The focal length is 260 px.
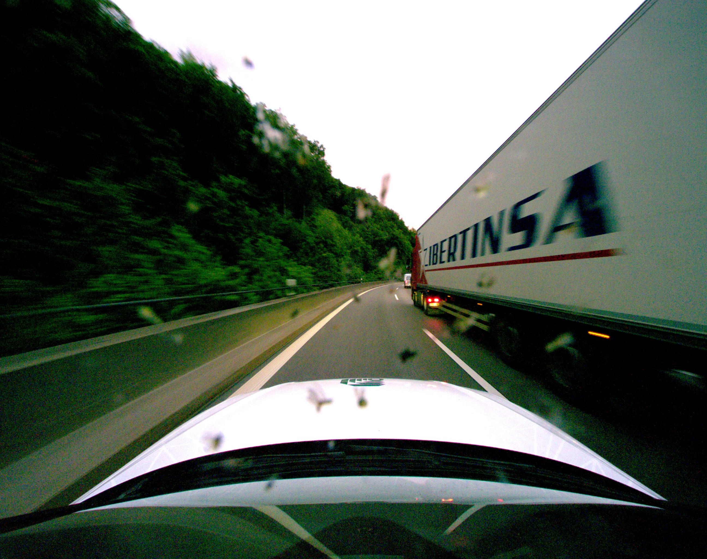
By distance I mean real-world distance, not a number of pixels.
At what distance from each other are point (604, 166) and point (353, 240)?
65.8 m

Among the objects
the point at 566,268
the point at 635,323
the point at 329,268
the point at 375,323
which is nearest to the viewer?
the point at 635,323

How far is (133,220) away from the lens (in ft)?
102

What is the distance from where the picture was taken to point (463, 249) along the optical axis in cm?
661

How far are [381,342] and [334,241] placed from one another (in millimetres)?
50096

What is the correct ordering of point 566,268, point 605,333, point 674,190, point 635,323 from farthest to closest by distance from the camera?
point 566,268, point 605,333, point 635,323, point 674,190

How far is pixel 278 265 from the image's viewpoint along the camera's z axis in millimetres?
38184

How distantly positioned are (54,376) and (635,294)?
5.15 meters

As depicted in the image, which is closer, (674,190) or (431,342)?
(674,190)

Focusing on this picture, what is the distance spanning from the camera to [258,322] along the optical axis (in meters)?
6.38

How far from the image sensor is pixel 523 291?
4083 mm

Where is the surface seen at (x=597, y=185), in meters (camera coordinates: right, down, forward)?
(2.45, -0.93, 2.71)

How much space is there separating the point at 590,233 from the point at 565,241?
0.35 m

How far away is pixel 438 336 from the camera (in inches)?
275

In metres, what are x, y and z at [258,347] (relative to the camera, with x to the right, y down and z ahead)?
(-1.96, 1.35, 5.21)

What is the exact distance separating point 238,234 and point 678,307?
4722 cm

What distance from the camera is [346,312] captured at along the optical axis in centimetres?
1182

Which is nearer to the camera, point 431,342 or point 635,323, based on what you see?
point 635,323

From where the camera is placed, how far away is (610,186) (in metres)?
2.57

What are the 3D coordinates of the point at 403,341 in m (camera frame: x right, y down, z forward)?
(1.11, 1.53, 6.51)

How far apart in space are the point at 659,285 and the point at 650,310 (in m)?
0.23

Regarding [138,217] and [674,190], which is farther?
[138,217]

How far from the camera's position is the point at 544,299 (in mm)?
3613
